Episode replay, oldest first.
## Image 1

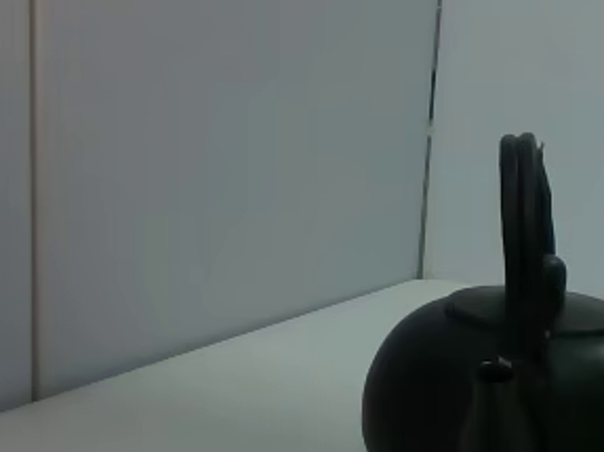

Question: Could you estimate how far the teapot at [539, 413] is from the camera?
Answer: Around 44.4 centimeters.

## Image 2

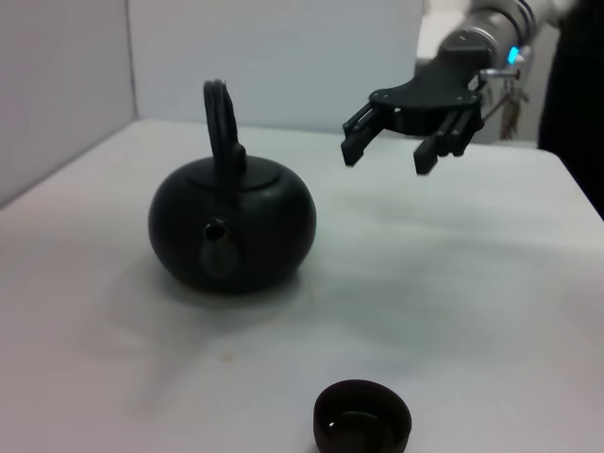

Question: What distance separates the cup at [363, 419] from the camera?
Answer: Around 32.5 centimeters.

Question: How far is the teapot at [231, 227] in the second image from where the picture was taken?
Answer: Around 38.9 centimeters.

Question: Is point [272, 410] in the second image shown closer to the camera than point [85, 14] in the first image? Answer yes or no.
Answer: Yes.

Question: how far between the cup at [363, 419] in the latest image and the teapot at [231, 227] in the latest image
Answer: Around 15.0 centimeters.

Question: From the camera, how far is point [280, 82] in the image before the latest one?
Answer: Around 78.2 centimeters.

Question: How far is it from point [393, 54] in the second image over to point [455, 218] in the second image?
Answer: Around 29.3 centimeters.

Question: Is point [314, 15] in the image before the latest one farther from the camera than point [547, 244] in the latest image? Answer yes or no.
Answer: Yes.

